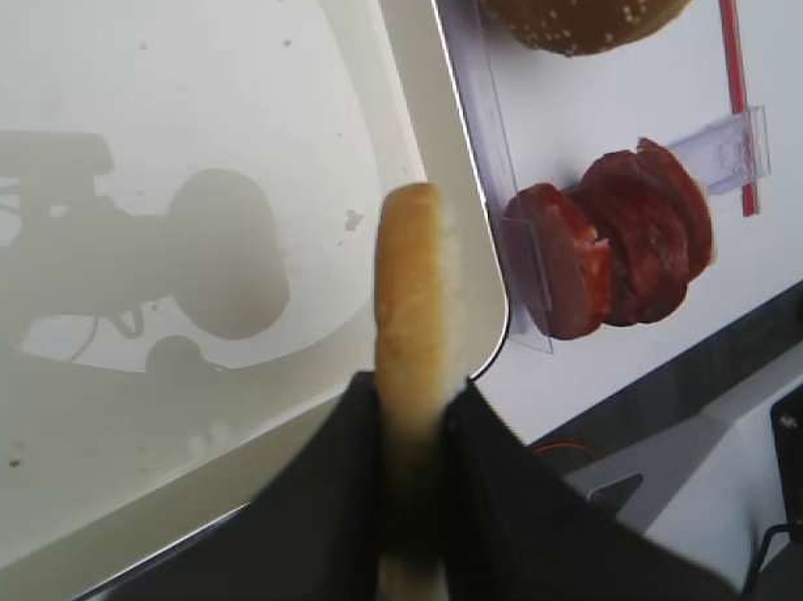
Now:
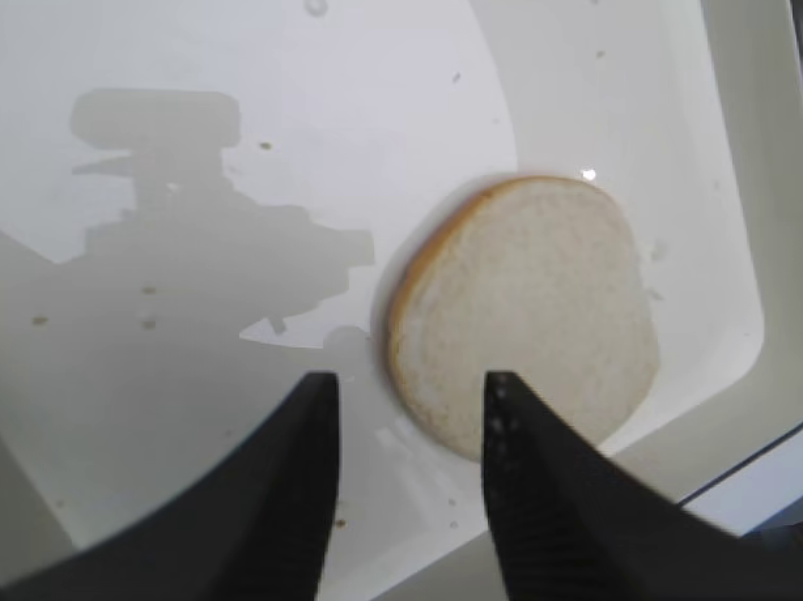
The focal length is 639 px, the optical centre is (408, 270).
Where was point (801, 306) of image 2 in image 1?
[477, 276]
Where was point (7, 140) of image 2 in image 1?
out of view
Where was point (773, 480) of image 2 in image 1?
hidden
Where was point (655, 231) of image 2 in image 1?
[346, 204]
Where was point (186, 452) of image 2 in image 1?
out of view
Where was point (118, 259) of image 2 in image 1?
out of view
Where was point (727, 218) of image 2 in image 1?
hidden
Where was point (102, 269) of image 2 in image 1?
out of view
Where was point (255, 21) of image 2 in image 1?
out of view
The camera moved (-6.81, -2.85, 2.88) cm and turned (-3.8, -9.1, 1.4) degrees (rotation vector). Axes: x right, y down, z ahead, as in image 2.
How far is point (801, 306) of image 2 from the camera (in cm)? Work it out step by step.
Match in image 1: (477, 276)
Lens distortion: small
With the camera's turn undone = (477, 276) rotated by (3.8, 9.1, -1.4) degrees = (582, 230)
Shift in x = 582 - 801 = -219 px
Pixels from centre = 582 - 408 = 174 px
Depth = (focal length · move right - pixels from centre · move ahead) / shift = (639 · (-6.81) - 174 · 2.88) / (-219) = (-4351.59 - 501.12) / (-219) = -4852.71 / (-219) = 22.2 cm
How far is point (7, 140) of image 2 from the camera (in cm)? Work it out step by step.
Match in image 1: out of view, so can't triangulate
Estimated depth ≈ 14.9 cm
